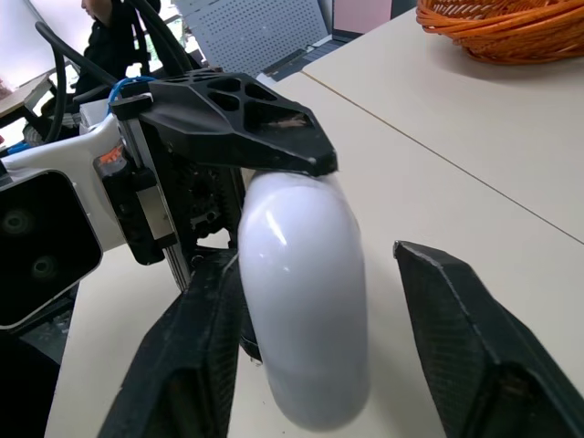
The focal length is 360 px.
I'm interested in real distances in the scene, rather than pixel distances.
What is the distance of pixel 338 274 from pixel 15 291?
12.2 cm

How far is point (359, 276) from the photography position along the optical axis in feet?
0.218

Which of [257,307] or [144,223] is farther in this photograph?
[144,223]

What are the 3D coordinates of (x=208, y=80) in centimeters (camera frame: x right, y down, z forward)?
(-2.3, -3.8, 9.6)

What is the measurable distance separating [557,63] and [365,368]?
43.4 cm

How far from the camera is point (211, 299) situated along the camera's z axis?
0.071 metres

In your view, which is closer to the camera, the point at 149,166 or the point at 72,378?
the point at 149,166

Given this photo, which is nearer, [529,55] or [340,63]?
[529,55]

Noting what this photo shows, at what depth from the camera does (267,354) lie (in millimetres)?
72

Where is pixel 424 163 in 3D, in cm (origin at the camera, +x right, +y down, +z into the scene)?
(12.2, -5.2, 33.1)

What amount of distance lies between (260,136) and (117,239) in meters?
0.109

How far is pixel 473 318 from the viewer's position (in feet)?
0.209

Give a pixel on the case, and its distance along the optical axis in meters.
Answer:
[306, 302], 0.063 meters

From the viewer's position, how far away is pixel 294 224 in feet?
0.210

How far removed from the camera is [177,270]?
151mm

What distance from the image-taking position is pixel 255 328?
73 mm

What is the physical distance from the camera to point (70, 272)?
134mm

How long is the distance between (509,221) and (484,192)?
36mm
